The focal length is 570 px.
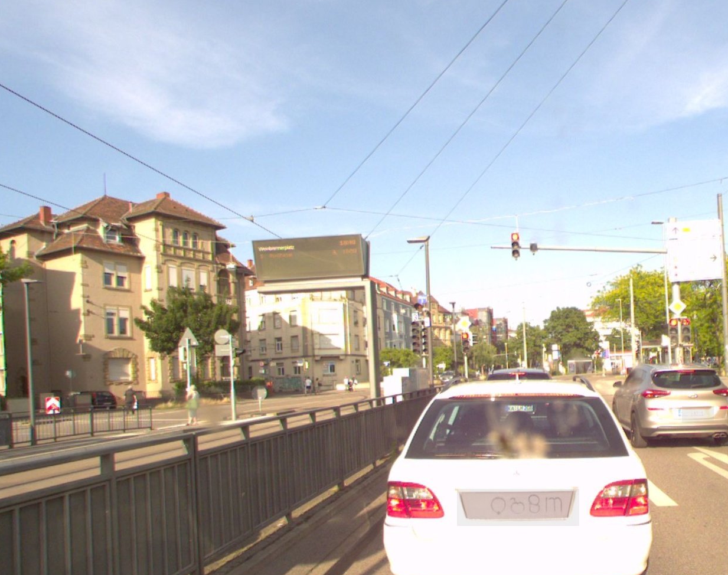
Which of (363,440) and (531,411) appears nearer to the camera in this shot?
(531,411)

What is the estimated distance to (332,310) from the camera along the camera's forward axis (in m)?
79.4

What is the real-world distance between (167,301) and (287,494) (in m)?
42.0

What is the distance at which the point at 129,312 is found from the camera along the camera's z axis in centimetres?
5409

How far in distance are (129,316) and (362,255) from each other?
48659 millimetres

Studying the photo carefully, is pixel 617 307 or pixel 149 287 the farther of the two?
pixel 617 307

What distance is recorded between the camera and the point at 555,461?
3.14 meters

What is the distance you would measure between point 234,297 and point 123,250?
9552 millimetres

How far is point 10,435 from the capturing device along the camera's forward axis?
18108 millimetres

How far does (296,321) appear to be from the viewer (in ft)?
264

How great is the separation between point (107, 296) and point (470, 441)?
175 ft

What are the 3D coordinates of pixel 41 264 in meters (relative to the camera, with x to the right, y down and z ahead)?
(-24.44, -1.26, 55.13)

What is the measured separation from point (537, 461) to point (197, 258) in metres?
56.0

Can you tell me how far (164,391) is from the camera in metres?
52.9

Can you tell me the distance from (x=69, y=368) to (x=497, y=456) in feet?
177

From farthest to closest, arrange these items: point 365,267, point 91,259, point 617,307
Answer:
1. point 617,307
2. point 91,259
3. point 365,267

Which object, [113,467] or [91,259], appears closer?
[113,467]

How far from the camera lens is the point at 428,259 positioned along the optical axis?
1424cm

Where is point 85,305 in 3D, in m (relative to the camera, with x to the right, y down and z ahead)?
(-20.23, 1.85, 51.71)

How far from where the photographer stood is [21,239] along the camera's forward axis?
2158 inches

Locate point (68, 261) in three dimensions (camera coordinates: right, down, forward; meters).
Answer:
(-21.53, -1.41, 52.65)

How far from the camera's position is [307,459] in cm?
576

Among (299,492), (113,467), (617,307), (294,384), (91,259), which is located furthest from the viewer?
(294,384)
